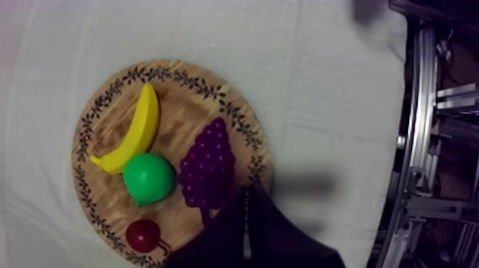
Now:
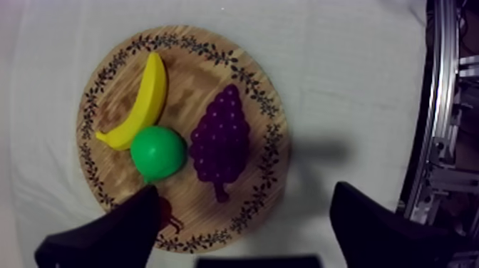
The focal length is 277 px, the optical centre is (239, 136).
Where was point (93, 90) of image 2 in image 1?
[89, 116]
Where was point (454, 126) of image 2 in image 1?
[434, 156]
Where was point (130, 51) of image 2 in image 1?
[126, 81]
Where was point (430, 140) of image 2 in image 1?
[408, 170]
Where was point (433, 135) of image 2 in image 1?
[411, 165]
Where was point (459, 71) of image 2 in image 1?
[437, 103]
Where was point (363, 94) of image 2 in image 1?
[343, 128]
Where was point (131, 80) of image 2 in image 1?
[126, 108]
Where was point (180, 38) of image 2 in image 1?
[173, 72]
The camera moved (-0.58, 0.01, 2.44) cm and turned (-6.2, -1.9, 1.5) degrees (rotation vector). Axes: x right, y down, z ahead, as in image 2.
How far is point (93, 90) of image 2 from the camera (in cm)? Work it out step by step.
In image 1: (89, 116)
Lens distortion: too large to triangulate
Depth by eye ≈ 37.6 cm
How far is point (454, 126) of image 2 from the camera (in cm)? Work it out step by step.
In image 1: (434, 156)
Lens distortion: too large to triangulate
Depth by eye ≈ 33.4 cm
